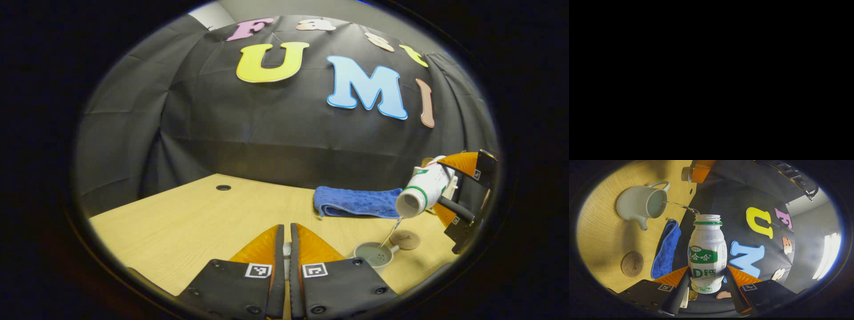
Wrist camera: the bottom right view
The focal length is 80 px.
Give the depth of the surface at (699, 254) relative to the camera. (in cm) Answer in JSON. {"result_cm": 11}
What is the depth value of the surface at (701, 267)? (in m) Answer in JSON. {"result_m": 0.11}
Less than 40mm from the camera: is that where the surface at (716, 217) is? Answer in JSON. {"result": false}
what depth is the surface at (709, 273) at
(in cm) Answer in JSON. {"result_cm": 11}
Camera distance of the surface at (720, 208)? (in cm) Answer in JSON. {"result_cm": 56}
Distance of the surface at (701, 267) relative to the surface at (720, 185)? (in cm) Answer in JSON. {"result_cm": 74}
